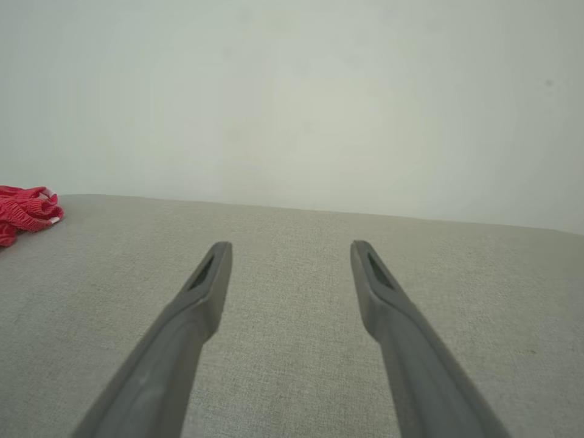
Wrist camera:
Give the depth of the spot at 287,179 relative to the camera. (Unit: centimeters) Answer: about 63.4 cm
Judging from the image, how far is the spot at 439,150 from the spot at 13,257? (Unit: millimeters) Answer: about 674 mm
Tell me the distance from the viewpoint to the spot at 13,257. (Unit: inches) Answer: about 15.0 in
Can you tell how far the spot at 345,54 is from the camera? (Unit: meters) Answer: about 0.518 m
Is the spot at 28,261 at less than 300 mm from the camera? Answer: no
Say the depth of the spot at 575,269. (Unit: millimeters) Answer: about 329 mm
